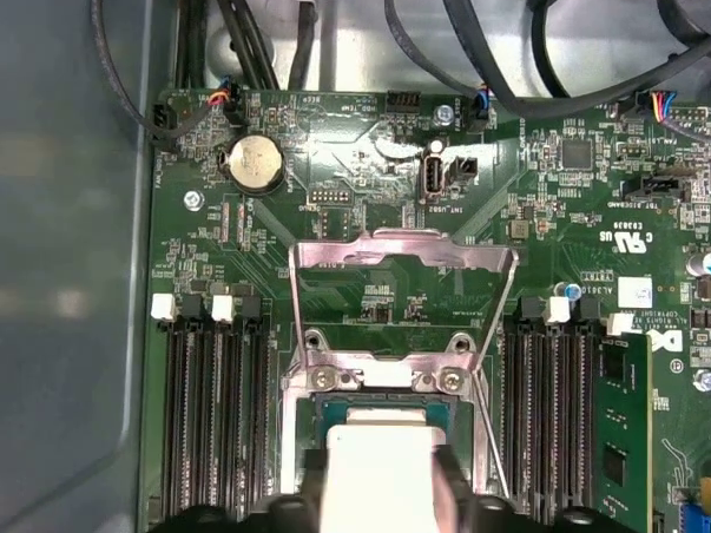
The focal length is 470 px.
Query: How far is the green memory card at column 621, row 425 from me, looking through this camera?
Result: 6.0 inches
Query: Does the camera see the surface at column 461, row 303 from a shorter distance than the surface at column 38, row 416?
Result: No
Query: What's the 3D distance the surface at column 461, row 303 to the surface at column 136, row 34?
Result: 6.0 inches
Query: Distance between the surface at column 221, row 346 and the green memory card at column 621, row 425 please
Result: 5.5 inches
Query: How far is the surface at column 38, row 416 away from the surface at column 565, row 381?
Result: 6.6 inches
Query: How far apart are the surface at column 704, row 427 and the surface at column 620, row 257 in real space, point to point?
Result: 2.8 inches
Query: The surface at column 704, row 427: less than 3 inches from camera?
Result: No
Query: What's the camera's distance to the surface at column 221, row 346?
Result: 6.7 inches
